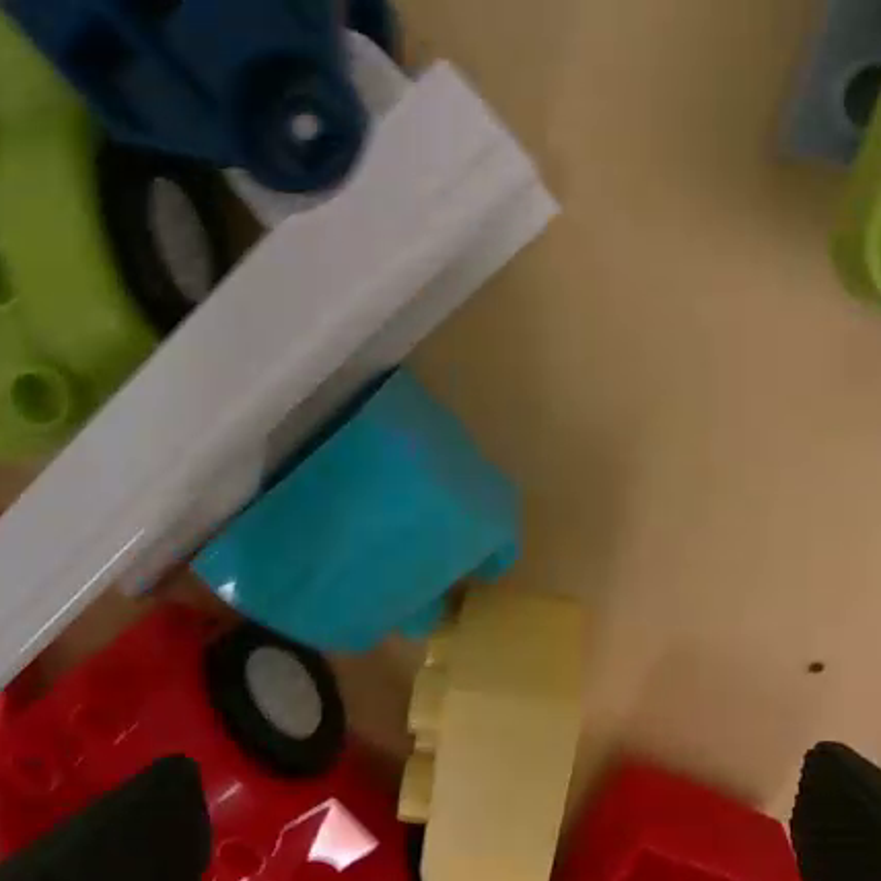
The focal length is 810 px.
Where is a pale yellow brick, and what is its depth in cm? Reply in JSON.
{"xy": [513, 764], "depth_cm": 11.0}
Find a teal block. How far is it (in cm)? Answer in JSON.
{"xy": [363, 517], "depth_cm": 10.6}
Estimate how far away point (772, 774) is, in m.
0.15
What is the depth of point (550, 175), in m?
0.12
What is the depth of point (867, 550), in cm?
13.6
